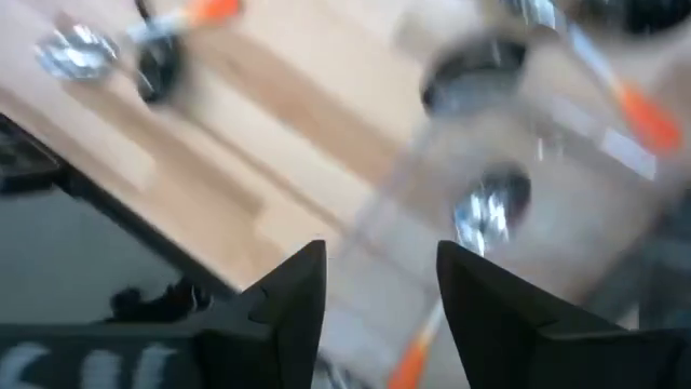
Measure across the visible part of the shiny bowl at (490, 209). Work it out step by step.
Physical size ≈ 4.0 cm
Edge pixels: (471, 189), (514, 228)
Size in pixels = √((514 − 471)² + (228 − 189)²) = 58 px
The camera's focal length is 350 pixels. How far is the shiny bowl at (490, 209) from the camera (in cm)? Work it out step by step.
Depth = focal length × physical size ÷ size in pixels = 350 × 4.0 ÷ 58 = 24.1 cm
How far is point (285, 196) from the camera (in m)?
0.272
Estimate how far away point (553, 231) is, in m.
0.240
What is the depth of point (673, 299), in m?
0.226
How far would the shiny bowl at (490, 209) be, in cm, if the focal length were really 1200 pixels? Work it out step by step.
Depth = focal length × physical size ÷ size in pixels = 1200 × 4.0 ÷ 58 = 82.8 cm
